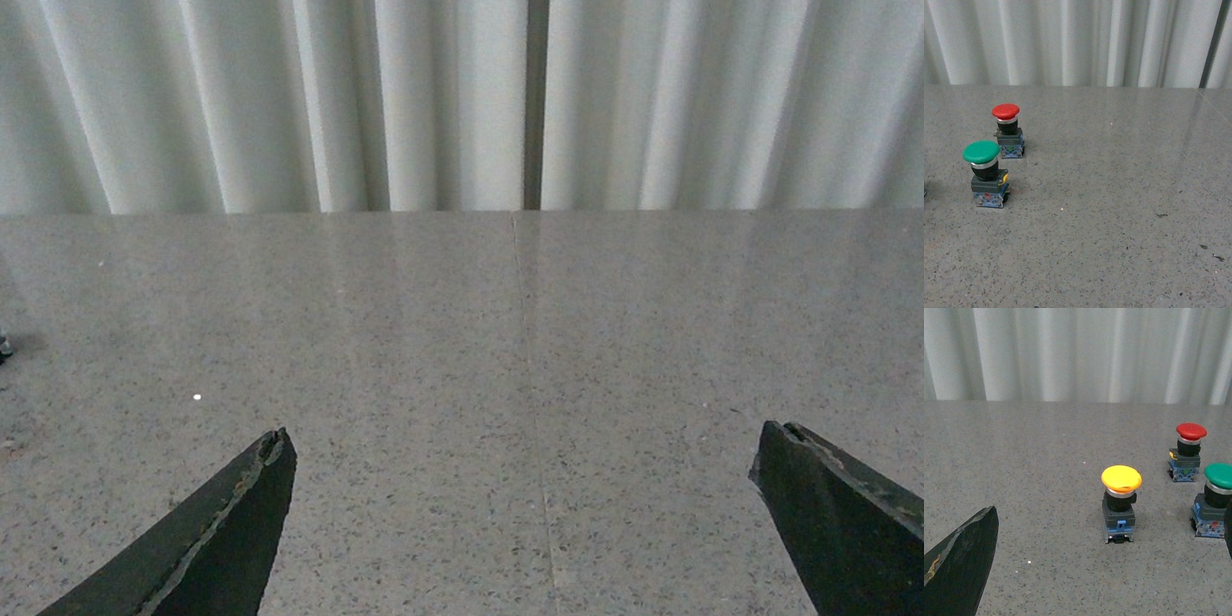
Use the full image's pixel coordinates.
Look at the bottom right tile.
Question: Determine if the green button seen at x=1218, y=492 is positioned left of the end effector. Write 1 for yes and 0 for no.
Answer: 0

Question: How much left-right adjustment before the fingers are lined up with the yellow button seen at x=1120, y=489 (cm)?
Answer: right 2.8 centimetres

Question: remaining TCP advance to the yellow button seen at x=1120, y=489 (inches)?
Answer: 4.9 inches

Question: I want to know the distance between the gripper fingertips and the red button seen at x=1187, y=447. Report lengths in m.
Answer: 0.293 metres

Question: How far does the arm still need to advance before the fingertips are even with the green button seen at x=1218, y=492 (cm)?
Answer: 13.4 centimetres

